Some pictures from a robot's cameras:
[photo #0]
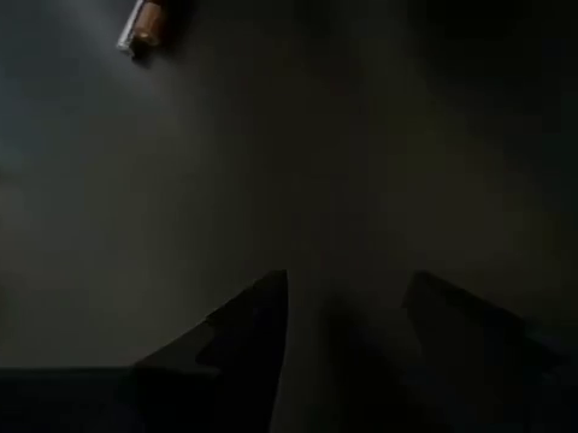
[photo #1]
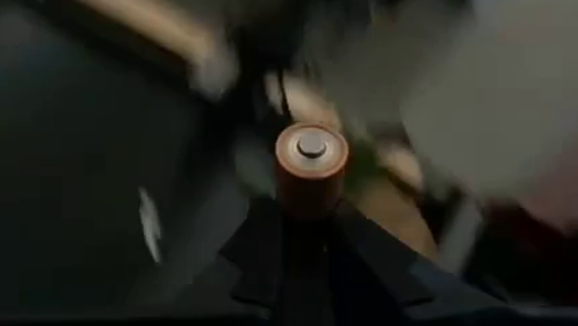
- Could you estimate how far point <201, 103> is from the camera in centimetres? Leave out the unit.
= 63.7
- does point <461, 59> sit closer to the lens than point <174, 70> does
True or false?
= True
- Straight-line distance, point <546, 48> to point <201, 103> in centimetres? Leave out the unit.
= 43.0
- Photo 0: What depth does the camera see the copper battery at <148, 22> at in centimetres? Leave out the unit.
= 20.7
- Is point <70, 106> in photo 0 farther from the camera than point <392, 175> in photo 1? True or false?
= False
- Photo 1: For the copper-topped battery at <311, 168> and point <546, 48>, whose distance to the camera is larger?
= point <546, 48>
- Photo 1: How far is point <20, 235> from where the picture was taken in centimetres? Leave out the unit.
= 38.3
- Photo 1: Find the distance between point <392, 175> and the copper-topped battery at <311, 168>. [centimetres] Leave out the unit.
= 56.2
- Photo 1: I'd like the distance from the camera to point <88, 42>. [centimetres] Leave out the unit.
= 60.5
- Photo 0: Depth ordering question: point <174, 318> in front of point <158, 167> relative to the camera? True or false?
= True
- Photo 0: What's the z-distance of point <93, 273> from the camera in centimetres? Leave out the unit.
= 17.0
